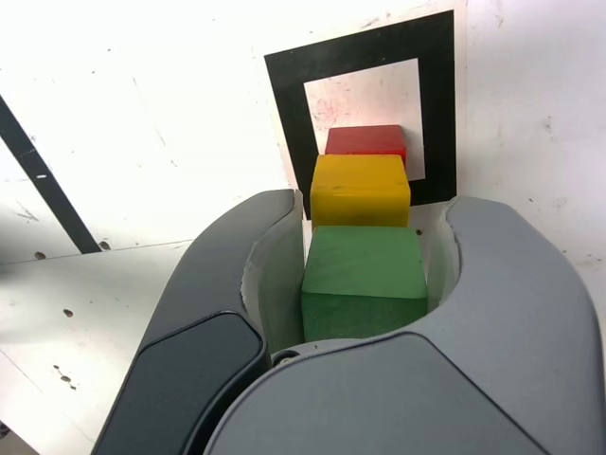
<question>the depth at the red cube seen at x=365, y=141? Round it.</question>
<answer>Looks like 20 cm.</answer>
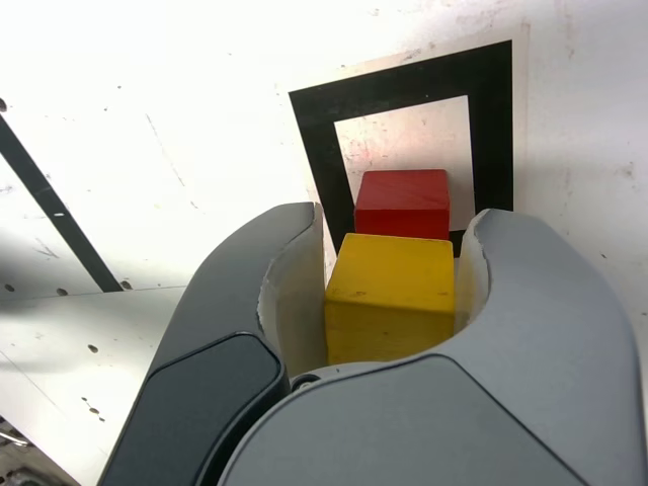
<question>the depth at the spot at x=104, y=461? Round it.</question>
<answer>Looks like 49 cm.</answer>
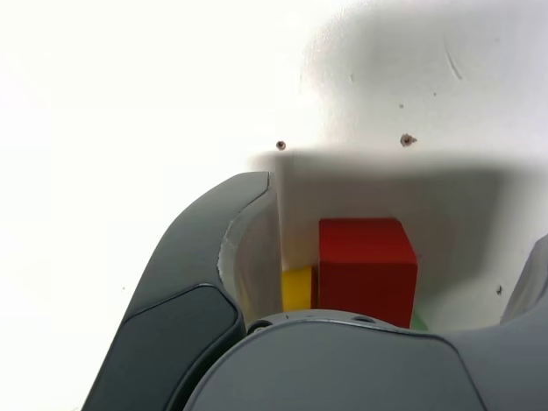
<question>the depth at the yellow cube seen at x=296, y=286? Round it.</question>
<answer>Looks like 18 cm.</answer>
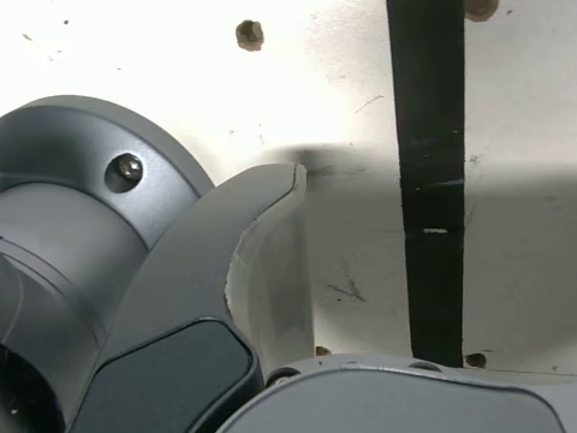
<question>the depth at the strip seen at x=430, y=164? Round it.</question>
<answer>Looks like 15 cm.</answer>
